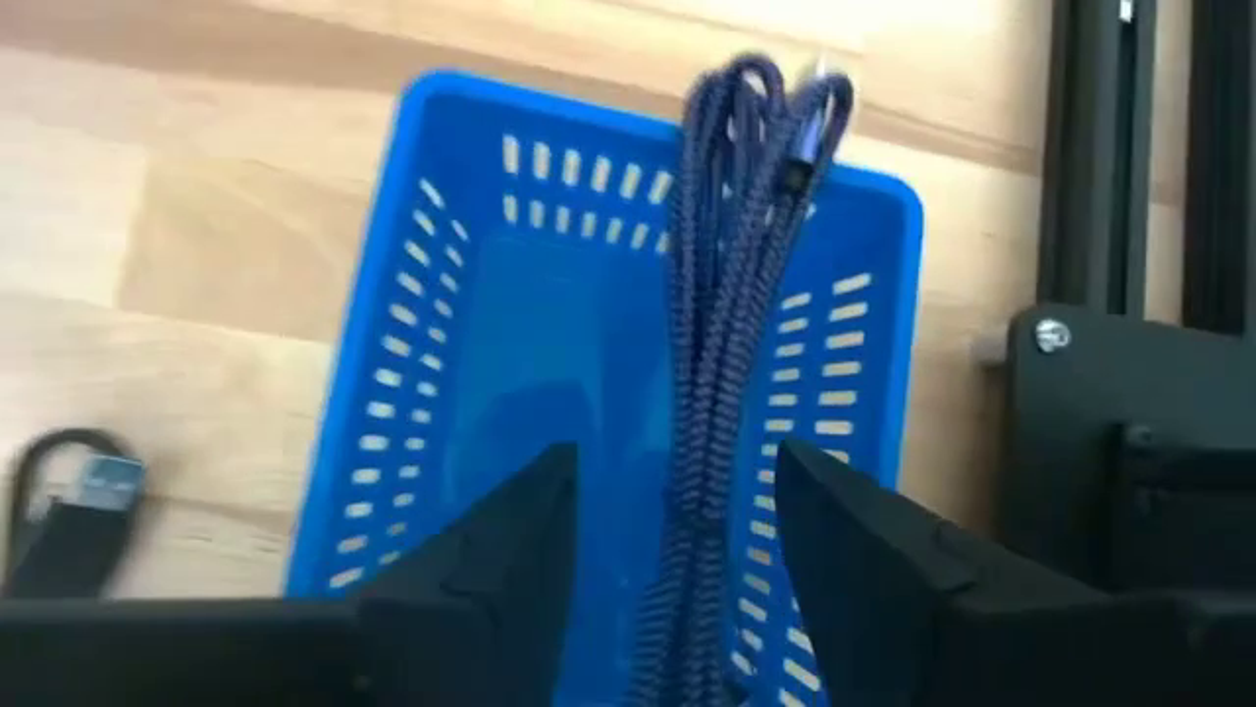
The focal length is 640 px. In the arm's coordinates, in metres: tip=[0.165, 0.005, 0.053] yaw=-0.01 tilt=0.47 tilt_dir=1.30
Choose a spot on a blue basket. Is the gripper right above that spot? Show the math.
Blue basket: pixel (452, 393)
Where the gripper would land: (627, 446)
Offset right in the image ≈ -0.048 m
Offset up in the image ≈ 0.015 m
Image right, in the arm's axes = (cos(yaw), sin(yaw)) = (cos(-0.01), sin(-0.01)) = (1.000, -0.010)
Image up, in the arm's axes = (-sin(yaw), cos(yaw)) = (0.010, 1.000)
Move = offset right × image right + offset up × image up = -0.048 × (1.000, -0.010) + 0.015 × (0.010, 1.000) = (-0.048, 0.015) m
New position = tip + move = (0.165, 0.005) + (-0.048, 0.015) = (0.117, 0.020) m
Distance to move = √((-0.048)² + 0.015²) = 0.050 m
Lined up (within 0.02 m)? 0.050 ≥ 0.02, so no
